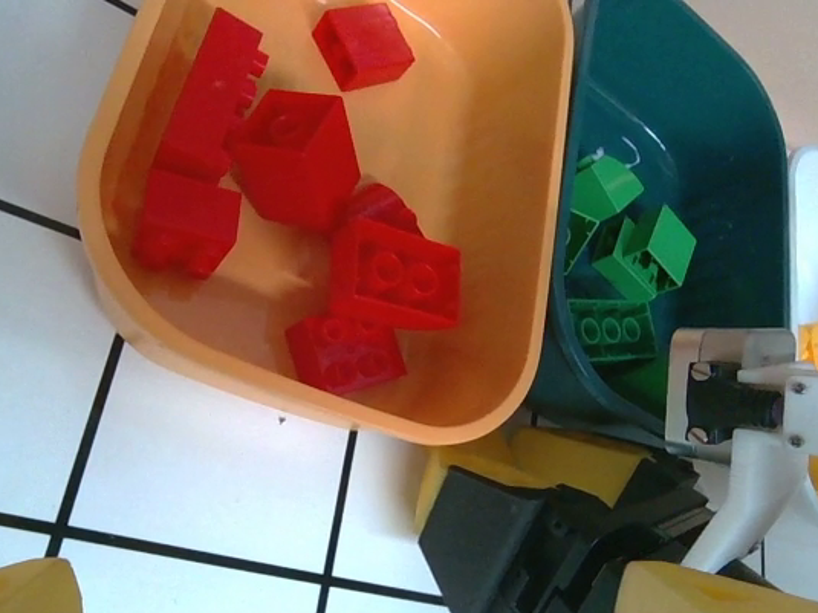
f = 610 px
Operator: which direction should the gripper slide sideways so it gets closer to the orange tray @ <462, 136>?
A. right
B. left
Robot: A.
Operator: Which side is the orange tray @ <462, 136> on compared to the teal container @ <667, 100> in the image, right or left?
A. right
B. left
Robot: B.
